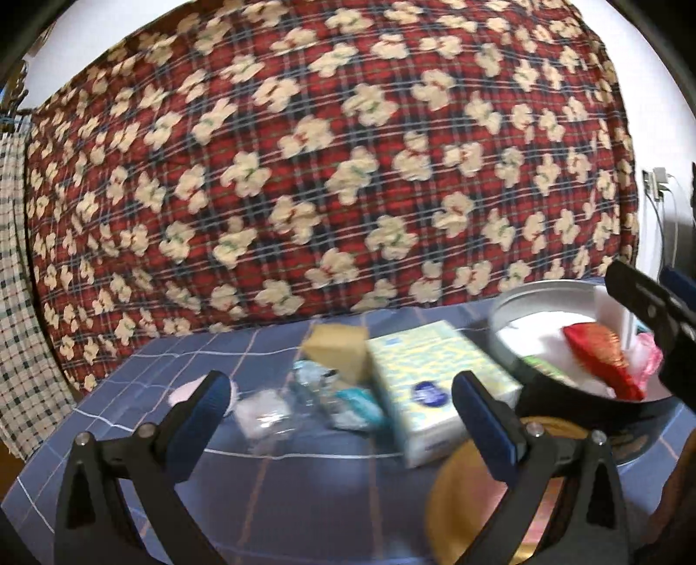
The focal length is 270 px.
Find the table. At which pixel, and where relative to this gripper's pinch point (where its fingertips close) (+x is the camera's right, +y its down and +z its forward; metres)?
(130, 370), offset (-0.374, 0.095, 0.221)

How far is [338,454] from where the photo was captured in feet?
0.627

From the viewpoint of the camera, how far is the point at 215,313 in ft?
1.488

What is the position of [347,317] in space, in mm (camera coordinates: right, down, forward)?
(12, 33, 441)

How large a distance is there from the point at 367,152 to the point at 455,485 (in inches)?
15.27

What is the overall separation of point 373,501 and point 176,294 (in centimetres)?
46.5

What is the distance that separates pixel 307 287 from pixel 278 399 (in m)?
0.214

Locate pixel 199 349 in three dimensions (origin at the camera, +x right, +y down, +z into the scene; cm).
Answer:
(-24.1, 8.9, 40.4)

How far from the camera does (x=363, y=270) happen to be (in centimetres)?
41.4

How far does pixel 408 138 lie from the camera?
13.12 inches

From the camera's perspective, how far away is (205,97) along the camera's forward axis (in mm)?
309

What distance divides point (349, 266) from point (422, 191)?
0.533 ft

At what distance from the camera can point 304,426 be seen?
227 millimetres

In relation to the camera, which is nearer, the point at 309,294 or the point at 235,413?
the point at 235,413

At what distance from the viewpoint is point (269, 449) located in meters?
0.202

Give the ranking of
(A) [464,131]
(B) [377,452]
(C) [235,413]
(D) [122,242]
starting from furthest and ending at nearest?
(D) [122,242] → (A) [464,131] → (C) [235,413] → (B) [377,452]

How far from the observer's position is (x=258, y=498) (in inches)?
6.00
